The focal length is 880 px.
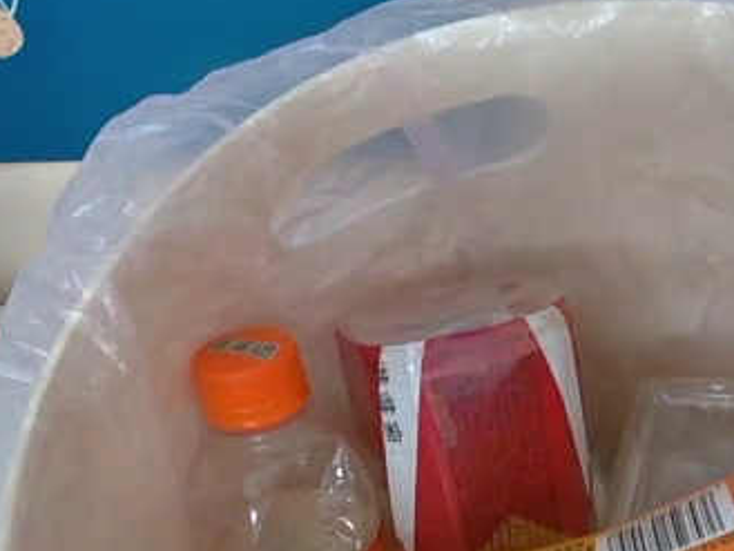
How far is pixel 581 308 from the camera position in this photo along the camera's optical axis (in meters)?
0.33

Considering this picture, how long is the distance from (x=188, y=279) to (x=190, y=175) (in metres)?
0.03

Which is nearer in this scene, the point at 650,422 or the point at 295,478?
the point at 295,478

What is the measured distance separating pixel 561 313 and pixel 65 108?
280 millimetres

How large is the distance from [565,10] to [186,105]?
101 millimetres

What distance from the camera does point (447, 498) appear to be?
249 millimetres

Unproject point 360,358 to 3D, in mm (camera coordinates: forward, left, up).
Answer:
(258, 2, -25)

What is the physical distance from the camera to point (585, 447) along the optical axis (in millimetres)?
264

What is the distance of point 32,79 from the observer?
0.42m

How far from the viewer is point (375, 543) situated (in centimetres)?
25.3

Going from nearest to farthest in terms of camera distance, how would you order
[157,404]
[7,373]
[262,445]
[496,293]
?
[7,373]
[157,404]
[262,445]
[496,293]

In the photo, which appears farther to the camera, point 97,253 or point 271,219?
point 271,219

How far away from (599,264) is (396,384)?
10.3 centimetres

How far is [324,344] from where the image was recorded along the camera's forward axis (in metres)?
0.29

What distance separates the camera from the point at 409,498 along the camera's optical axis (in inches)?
9.95

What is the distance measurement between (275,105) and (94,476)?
10.1 cm

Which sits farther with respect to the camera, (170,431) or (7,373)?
(170,431)

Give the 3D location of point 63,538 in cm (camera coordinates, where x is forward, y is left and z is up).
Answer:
(18.0, 6.4, -5.6)

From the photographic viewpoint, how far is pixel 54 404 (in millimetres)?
185

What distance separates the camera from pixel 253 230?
0.24 meters

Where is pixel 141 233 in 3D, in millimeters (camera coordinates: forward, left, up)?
(206, 53, 10)

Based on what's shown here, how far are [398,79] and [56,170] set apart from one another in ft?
0.94

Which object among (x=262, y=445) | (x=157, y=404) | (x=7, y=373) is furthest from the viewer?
(x=262, y=445)
